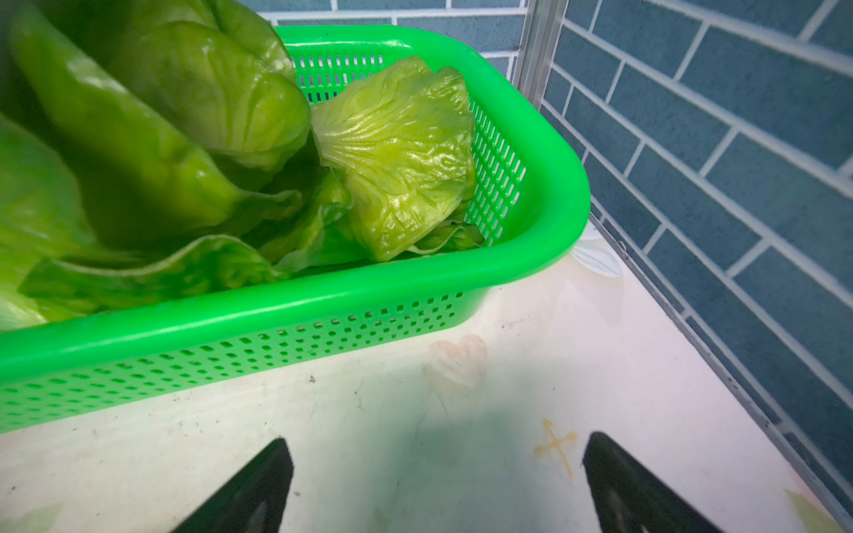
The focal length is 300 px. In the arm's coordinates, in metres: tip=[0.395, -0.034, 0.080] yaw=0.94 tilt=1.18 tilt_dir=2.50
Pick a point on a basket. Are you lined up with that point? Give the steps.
Basket: at (323, 300)
Spot straight below the gripper: (427, 486)
Error right in the picture ≈ -0.037 m
Error up in the picture ≈ 0.036 m
Picture right, in the arm's axes = (cos(yaw), sin(yaw)) = (cos(0.94), sin(0.94)) = (0.590, 0.808)
Picture up, in the arm's axes = (-sin(yaw), cos(yaw)) = (-0.808, 0.590)
Move = error right × picture right + error up × picture up = -0.037 × (0.590, 0.808) + 0.036 × (-0.808, 0.590) = (-0.051, -0.009) m
New position = tip + move = (0.395, -0.034) + (-0.051, -0.009) = (0.344, -0.043) m
Distance to move = √((-0.051)² + (-0.009)²) = 0.052 m
Lined up (within 0.02 m)? 0.052 ≥ 0.02, so no
